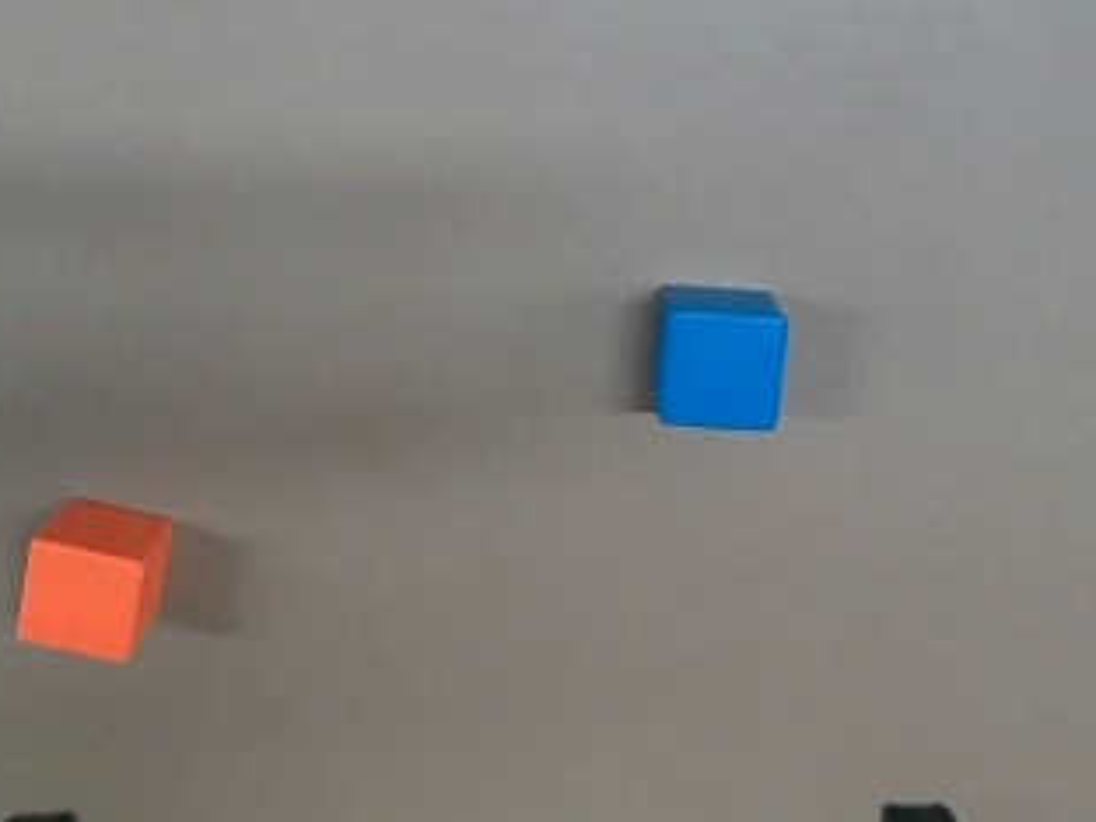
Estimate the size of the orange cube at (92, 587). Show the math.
True size ~ 6.6 cm
Edges: (79, 650), (110, 503)
Apparent size = sqrt((110 - 79)**2 + (650 - 503)**2) = 150 px
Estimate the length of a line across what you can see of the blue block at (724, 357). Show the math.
True size ~ 4.9 cm
Edges: (661, 355), (783, 360)
Apparent size = sqrt((783 - 661)**2 + (360 - 355)**2) = 122 px
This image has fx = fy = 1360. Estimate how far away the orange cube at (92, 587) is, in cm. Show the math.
Depth = focal length * true size / apparent size = 1360 * 6.6 / 150 = 59.8 cm
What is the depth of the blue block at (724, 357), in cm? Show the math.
Depth = focal length * true size / apparent size = 1360 * 4.9 / 122 = 54.6 cm
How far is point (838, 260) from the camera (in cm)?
59.0
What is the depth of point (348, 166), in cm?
58.1
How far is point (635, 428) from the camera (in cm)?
61.1
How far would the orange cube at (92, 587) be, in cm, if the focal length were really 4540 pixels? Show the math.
Depth = focal length * true size / apparent size = 4540 * 6.6 / 150 = 199.8 cm
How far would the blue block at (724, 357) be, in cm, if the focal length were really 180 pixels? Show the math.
Depth = focal length * true size / apparent size = 180 * 4.9 / 122 = 7.2 cm
